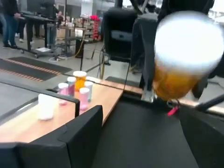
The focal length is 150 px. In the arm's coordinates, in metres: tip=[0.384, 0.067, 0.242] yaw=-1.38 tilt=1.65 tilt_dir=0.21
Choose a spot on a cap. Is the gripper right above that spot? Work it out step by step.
Cap: at (190, 40)
Where the gripper would land: (142, 111)
Gap right in the image ~ 0.021 m
Gap up in the image ~ 0.001 m
Image right, in the arm's axes = (cos(yaw), sin(yaw)) = (cos(-1.38), sin(-1.38)) = (0.190, -0.982)
Image up, in the arm's axes = (-sin(yaw), cos(yaw)) = (0.982, 0.190)
Move = gap right * image right + gap up * image up = 0.021 * (0.190, -0.982) + 0.001 * (0.982, 0.190) = (0.005, -0.020) m
Goal = tip + move = (0.384, 0.067) + (0.005, -0.020) = (0.389, 0.047) m
Distance to move = sqrt(0.005**2 + (-0.020)**2) = 0.021 m
Lined up (within 0.02 m)? 0.021 >= 0.02, so no
